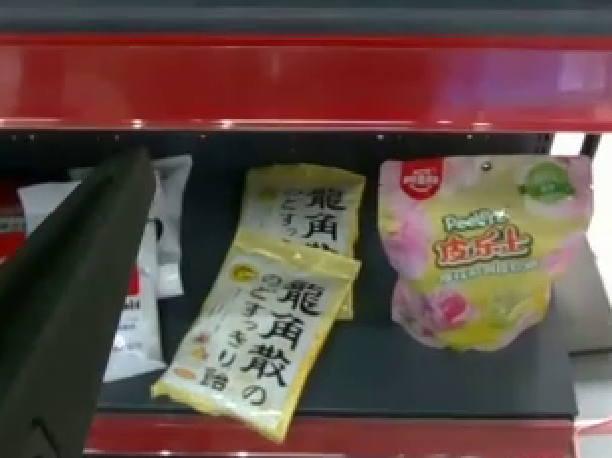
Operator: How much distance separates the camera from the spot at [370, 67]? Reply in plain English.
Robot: I'd estimate 26.9 centimetres.
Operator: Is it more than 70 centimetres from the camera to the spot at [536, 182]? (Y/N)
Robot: N
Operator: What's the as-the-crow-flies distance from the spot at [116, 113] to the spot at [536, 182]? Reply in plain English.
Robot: About 36.9 centimetres, straight-line.
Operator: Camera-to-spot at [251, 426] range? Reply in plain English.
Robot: About 62.9 centimetres from the camera.
